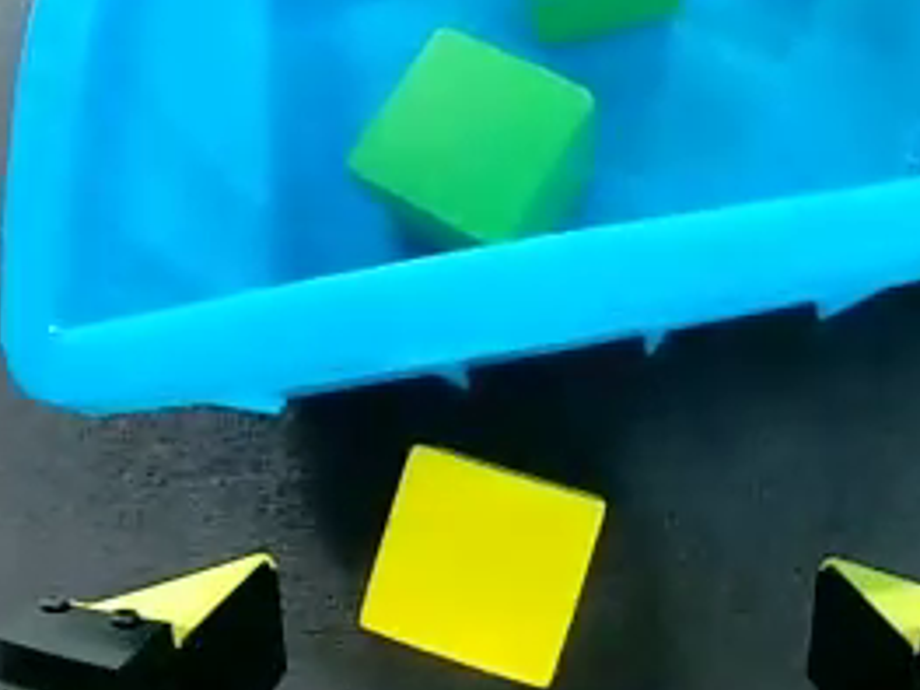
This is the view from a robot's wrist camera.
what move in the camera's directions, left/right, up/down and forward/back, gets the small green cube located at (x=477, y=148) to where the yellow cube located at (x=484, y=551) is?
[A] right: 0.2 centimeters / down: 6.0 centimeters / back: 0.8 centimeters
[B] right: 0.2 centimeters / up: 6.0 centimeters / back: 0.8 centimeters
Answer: A
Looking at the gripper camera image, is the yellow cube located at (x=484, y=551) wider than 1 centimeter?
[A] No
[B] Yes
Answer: B
